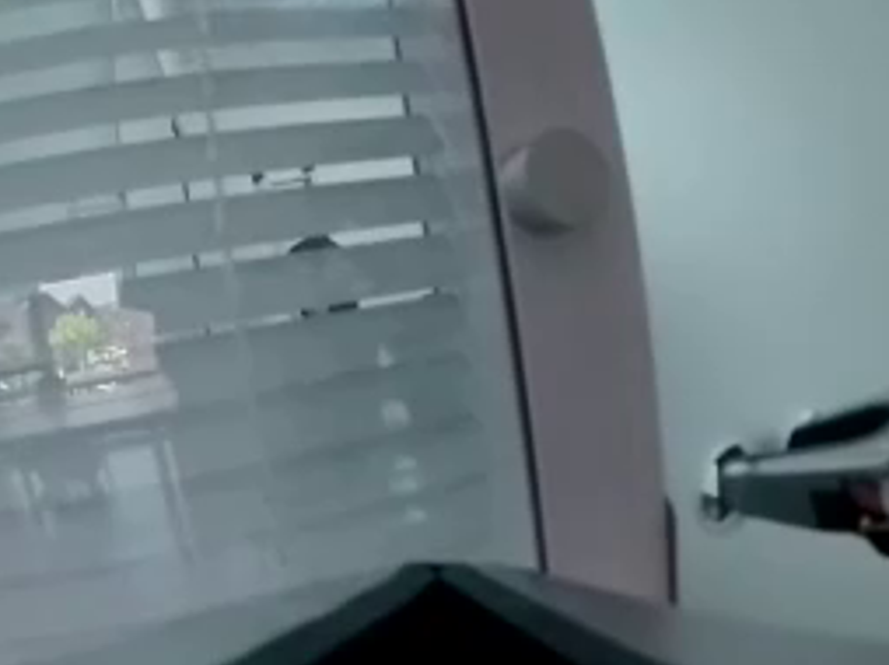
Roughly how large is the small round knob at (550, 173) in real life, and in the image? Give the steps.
True size ≈ 3.0 cm
Endpoints: (534, 141), (578, 229)
Size in pixels = √((578 − 534)² + (229 − 141)²) = 98 px
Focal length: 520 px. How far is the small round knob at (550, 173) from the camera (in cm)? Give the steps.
Distance from the camera = focal length × true size / size in pixels = 520 × 3.0 / 98 = 15.9 cm
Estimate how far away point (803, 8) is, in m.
0.249
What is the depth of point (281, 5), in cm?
14.8
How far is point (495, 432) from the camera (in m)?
0.165
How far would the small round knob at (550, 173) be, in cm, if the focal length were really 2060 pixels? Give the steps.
Distance from the camera = focal length × true size / size in pixels = 2060 × 3.0 / 98 = 63.1 cm
